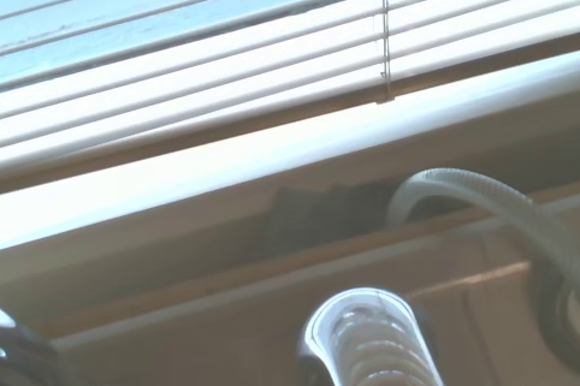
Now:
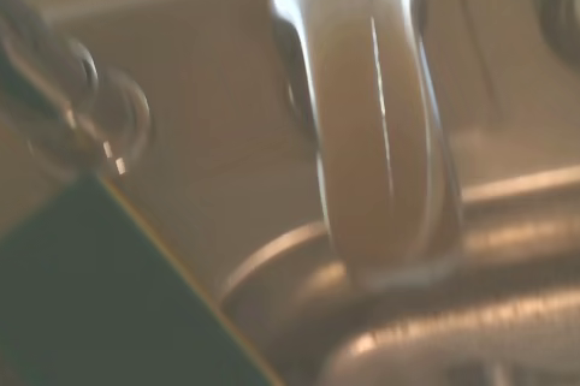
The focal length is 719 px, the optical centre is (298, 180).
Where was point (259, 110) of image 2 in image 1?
out of view
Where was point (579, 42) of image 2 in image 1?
[578, 346]
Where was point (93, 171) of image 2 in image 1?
out of view
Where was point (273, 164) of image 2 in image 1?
out of view
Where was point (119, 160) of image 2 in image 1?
out of view
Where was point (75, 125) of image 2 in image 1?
out of view
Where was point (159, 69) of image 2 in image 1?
out of view
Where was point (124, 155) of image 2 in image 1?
out of view
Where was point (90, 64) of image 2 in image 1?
out of view
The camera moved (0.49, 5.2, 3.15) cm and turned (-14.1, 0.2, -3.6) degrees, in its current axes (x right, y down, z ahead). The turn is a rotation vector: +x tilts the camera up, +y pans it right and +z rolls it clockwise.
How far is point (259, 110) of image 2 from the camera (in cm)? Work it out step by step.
Same point in image 1: out of view, so can't triangulate
Depth ≈ 27.8 cm
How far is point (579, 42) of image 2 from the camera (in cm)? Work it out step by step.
Same point in image 1: (578, 346)
Lens distortion: small
Without the rotation = (578, 346) rotated by (14.1, -0.2, 3.6) degrees = (562, 183)
Parallax in y = 183 − 42 = 141 px
Pixels from centre = 183 − 180 = 3 px
Depth = (focal length × move down − pixels from centre × move ahead) / parallax = (719 × 5.2 − 3 × 3.15) / 141 = (3738.8 − 9.45) / 141 = 3729.35 / 141 = 26.4 cm
